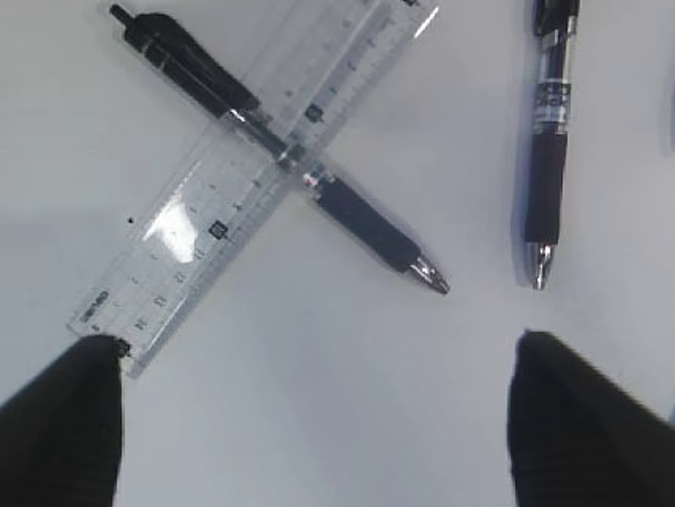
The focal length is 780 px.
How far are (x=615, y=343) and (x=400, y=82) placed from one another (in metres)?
0.118

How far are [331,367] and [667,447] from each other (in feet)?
0.599

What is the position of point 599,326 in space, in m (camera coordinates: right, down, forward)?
(0.092, 0.025, 0.282)

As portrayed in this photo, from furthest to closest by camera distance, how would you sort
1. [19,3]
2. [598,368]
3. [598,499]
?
[598,368] → [19,3] → [598,499]

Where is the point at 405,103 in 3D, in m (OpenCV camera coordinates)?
(0.024, -0.053, 0.271)

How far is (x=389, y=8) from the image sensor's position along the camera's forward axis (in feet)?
0.856

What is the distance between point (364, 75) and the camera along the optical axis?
25.8 cm

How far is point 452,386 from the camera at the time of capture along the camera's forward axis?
0.898 feet

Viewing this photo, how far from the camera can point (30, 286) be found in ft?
0.829

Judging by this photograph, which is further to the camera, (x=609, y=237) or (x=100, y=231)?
(x=609, y=237)

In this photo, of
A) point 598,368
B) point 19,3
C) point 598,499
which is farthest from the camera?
point 598,368

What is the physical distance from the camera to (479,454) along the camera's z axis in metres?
0.275

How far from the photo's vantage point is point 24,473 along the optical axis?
0.084 metres

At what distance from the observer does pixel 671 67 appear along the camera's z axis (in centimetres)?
28.6

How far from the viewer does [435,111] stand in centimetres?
27.3

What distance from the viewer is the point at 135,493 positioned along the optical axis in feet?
0.847

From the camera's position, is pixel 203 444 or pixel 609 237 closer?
pixel 203 444

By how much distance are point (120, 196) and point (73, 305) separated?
39 millimetres

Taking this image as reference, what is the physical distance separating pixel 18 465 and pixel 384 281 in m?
0.194

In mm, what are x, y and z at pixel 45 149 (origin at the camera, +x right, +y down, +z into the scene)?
(-97, -35, 253)

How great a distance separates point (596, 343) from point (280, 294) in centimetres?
11.2

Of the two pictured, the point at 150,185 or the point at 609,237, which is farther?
the point at 609,237

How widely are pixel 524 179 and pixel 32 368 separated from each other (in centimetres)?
17.8
